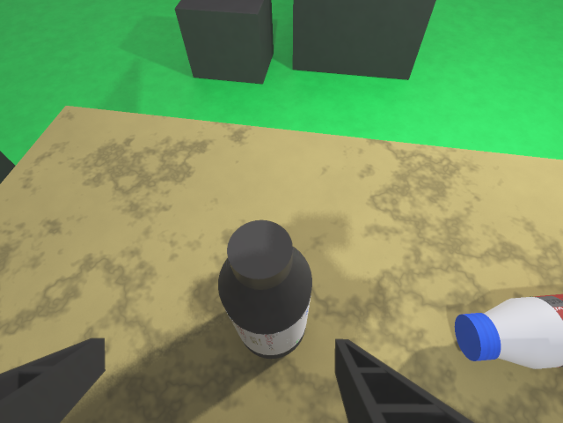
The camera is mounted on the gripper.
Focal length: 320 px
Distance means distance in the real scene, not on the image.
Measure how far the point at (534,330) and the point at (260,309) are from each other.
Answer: 17.7 cm.
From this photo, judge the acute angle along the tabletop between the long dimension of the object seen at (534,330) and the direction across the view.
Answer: 4°.
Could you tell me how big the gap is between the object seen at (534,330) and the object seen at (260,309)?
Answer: 10.7 cm.
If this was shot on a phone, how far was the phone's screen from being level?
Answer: 34°.
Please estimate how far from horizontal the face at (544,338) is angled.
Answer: 30°.
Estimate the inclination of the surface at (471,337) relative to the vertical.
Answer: 0°.
